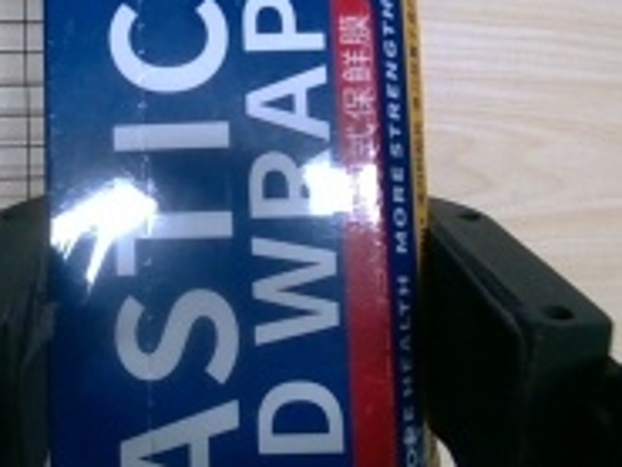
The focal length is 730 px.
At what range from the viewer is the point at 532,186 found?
0.400 meters

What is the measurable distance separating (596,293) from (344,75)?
35.9cm

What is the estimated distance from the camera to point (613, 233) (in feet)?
1.372

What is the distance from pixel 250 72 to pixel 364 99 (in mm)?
14

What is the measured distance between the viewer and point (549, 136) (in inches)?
15.79

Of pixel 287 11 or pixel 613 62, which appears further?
pixel 613 62

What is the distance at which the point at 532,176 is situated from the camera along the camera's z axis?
0.400 metres

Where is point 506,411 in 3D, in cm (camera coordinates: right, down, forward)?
(1.9, 1.8, 8.2)

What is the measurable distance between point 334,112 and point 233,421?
3.9cm

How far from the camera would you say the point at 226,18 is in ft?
0.291

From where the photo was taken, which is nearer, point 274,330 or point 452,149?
point 274,330

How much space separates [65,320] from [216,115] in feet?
0.100

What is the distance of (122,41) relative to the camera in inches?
3.39

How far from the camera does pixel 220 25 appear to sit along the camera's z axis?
88mm

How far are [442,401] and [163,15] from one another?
0.058 meters

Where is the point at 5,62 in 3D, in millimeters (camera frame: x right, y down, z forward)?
(-136, -77, 305)

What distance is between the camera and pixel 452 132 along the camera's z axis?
38.3 cm

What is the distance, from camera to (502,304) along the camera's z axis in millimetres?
82

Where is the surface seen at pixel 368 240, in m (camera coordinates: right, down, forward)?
(0.006, 0.001, 0.091)

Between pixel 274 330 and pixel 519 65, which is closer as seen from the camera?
pixel 274 330

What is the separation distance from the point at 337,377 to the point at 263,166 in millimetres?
26
